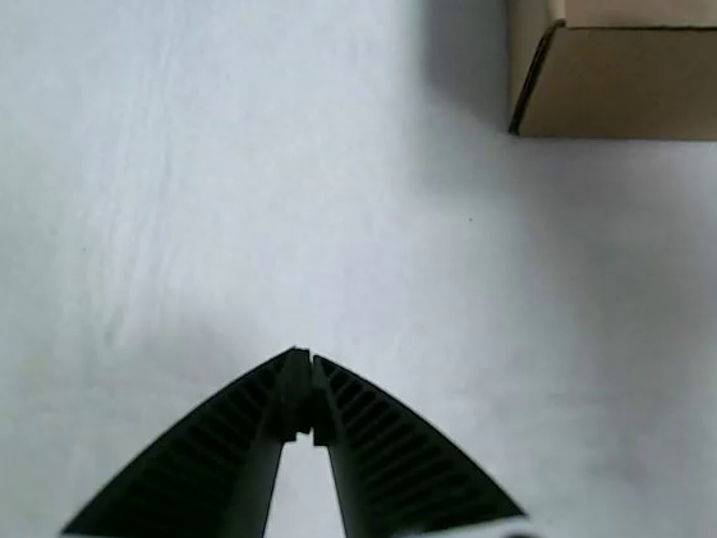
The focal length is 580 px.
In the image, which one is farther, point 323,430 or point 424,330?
point 424,330

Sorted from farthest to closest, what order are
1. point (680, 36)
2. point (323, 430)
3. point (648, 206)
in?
point (648, 206) → point (680, 36) → point (323, 430)

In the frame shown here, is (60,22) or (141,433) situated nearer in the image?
(141,433)

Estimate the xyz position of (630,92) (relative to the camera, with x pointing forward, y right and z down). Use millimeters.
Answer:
(175, 80, -52)

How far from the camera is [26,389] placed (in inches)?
6.98

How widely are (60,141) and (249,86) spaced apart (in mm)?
72

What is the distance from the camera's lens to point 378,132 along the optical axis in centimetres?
20.6

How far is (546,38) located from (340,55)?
0.085 m

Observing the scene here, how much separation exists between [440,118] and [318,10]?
0.068 m

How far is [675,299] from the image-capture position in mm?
180

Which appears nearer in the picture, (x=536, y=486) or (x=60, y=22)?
(x=536, y=486)

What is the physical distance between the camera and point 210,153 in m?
0.206

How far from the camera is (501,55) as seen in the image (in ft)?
0.708

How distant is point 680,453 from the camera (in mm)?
164

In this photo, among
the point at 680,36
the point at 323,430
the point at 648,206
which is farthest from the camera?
the point at 648,206

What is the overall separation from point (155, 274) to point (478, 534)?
0.473 feet

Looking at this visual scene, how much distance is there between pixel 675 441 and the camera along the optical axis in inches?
6.49

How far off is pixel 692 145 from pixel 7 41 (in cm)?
25.8

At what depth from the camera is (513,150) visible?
201mm

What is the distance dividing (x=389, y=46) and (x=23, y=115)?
13.9 centimetres

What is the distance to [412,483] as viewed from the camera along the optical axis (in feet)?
0.298

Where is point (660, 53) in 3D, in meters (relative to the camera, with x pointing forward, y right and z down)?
(0.158, 0.080, -0.058)

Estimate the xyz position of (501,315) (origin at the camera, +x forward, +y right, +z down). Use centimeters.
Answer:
(18.0, 4.4, 1.4)
